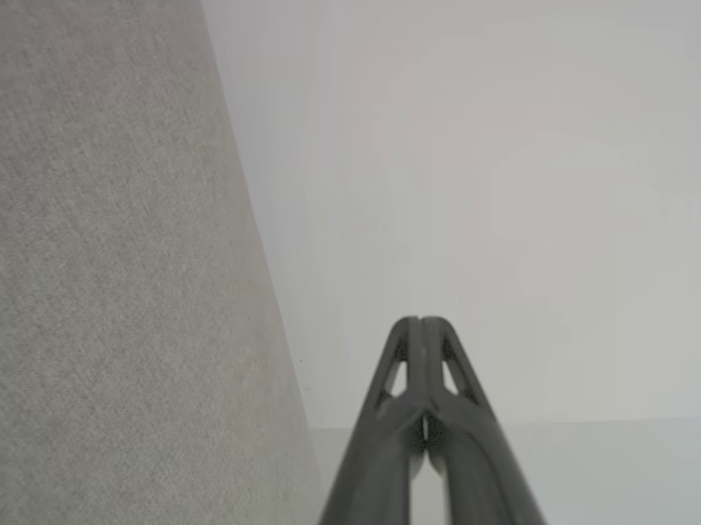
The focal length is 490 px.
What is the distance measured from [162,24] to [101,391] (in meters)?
0.199

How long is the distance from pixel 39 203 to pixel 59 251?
20 millimetres

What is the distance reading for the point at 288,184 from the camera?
0.614 metres

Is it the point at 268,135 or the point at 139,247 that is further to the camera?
the point at 268,135

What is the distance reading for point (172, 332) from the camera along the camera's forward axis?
27.8 centimetres

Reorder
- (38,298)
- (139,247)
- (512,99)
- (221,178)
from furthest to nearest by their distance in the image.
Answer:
(512,99)
(221,178)
(139,247)
(38,298)

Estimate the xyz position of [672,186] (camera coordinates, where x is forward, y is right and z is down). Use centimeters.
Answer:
(50.4, 36.3, -8.7)

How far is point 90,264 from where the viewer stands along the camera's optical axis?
220mm

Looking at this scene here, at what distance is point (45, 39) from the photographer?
199mm

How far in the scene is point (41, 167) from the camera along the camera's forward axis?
0.641 ft

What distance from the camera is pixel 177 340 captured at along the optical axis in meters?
0.284

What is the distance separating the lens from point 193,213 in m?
0.308

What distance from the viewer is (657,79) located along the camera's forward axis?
0.448 meters

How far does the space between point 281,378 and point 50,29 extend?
346 millimetres

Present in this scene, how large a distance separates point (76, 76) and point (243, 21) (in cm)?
34.8

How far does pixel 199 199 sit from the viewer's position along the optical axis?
0.317 metres

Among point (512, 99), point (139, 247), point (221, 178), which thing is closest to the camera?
point (139, 247)

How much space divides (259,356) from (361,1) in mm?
354

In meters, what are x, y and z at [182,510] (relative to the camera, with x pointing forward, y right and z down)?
(0.285, -0.092, 0.137)

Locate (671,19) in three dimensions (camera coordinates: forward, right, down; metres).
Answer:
(0.413, 0.301, -0.231)

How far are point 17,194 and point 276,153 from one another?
0.424 metres

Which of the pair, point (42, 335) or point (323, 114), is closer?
point (42, 335)

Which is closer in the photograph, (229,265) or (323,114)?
(229,265)
